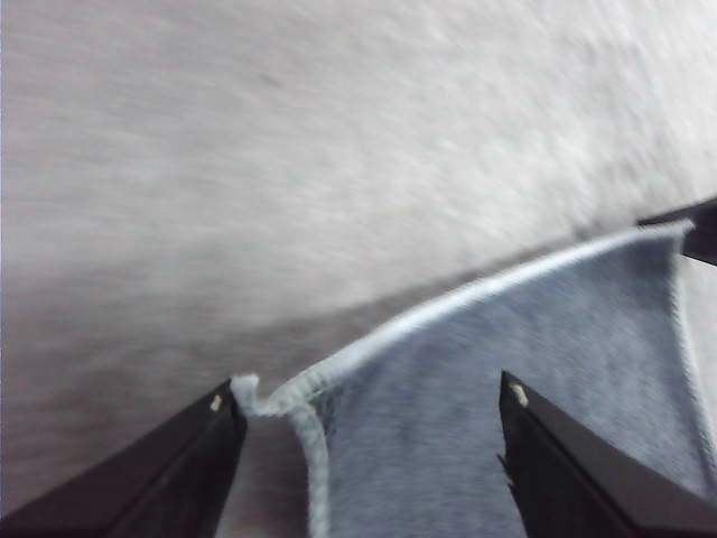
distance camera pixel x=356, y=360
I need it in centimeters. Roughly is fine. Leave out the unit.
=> 15
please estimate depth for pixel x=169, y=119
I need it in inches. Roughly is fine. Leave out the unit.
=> 5
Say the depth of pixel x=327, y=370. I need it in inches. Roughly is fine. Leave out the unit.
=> 6
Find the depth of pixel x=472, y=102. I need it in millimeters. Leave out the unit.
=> 221
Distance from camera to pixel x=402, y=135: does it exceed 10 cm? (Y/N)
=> Y
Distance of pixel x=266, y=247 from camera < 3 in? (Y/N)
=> N
